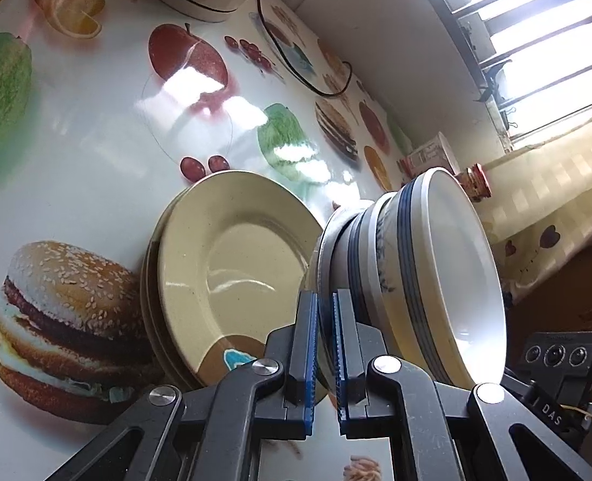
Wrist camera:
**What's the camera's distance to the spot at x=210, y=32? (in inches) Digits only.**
10.6

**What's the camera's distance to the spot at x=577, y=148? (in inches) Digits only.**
21.2

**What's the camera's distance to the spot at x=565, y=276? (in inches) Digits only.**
36.2

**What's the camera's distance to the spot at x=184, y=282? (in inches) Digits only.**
5.9

